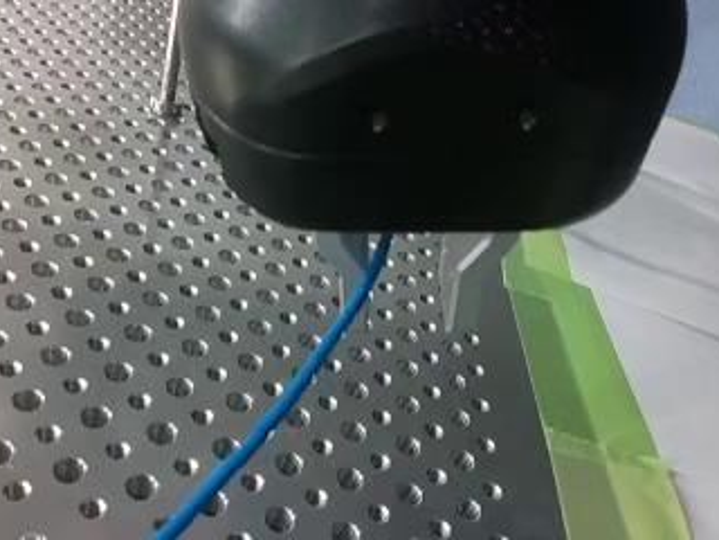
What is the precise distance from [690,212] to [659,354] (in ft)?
0.808

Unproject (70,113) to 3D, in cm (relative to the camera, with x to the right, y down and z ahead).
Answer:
(-14.6, -7.9, 34.8)

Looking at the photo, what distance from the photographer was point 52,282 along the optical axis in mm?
245

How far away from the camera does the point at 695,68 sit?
89.8cm

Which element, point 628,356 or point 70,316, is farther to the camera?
point 628,356

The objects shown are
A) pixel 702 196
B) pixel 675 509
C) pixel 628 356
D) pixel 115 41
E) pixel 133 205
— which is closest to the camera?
pixel 675 509

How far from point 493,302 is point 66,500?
20.7cm

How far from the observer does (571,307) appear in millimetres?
344

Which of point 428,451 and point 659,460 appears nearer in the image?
point 428,451

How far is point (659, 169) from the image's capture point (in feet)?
1.966

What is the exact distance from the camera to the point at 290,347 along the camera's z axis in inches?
10.07

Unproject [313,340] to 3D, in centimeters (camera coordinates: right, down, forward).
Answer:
(-1.8, 2.8, 26.5)

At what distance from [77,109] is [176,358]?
0.183 metres

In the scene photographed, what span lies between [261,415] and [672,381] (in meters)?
0.205

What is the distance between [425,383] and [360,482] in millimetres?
58

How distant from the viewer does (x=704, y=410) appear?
31.2 cm

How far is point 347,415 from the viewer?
0.776 feet

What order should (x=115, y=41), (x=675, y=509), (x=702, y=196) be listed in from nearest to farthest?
1. (x=675, y=509)
2. (x=115, y=41)
3. (x=702, y=196)

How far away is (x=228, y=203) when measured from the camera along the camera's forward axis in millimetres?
322

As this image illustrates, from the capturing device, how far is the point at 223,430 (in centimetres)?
21.5

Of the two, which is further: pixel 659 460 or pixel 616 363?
pixel 616 363

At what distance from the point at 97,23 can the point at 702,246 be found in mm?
438

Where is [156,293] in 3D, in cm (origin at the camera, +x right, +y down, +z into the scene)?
(-7.7, 0.9, 25.8)
